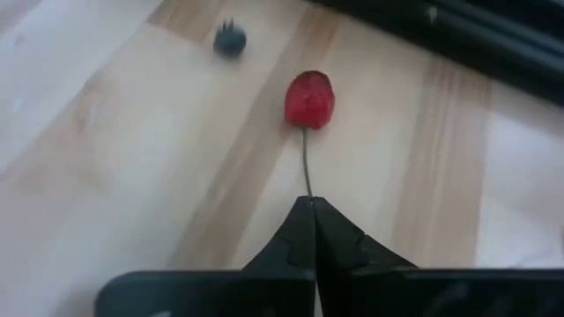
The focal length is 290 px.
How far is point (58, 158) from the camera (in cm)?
10.5
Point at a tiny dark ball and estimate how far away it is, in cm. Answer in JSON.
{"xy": [230, 42], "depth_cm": 12.7}
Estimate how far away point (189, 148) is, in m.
0.114
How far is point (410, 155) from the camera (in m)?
0.128
